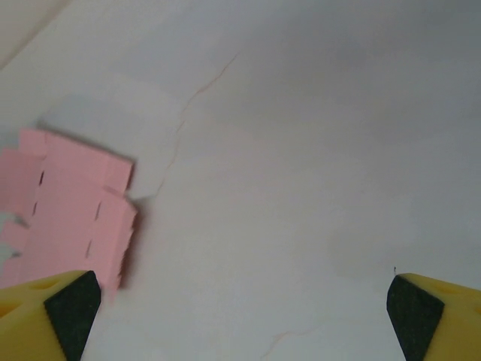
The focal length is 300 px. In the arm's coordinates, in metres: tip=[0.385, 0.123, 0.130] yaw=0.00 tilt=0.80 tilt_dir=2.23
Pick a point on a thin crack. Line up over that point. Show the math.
Thin crack: at (211, 83)
Spot straight below the gripper: (336, 253)
Gap right in the image ≈ -0.103 m
Gap up in the image ≈ 0.142 m
Image right, in the arm's axes = (cos(yaw), sin(yaw)) = (cos(0.00), sin(0.00)) = (1.000, 0.000)
Image up, in the arm's axes = (-sin(yaw), cos(yaw)) = (0.000, 1.000)
Move = gap right * image right + gap up * image up = -0.103 * (1.000, 0.000) + 0.142 * (0.000, 1.000) = (-0.103, 0.142) m
Target = tip + move = (0.385, 0.123) + (-0.103, 0.142) = (0.282, 0.265) m
Length of the move = sqrt((-0.103)^2 + 0.142^2) = 0.175 m
Lined up already (within 0.02 m)? 0.175 >= 0.02, so no
